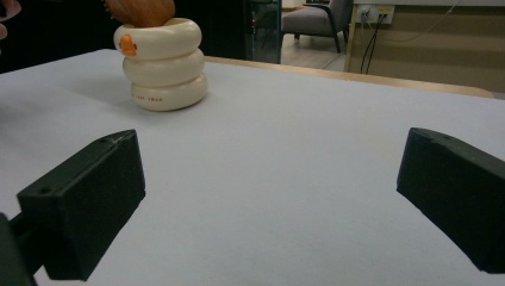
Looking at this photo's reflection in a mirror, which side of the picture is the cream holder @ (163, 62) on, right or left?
right
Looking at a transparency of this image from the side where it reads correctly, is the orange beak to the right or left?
left
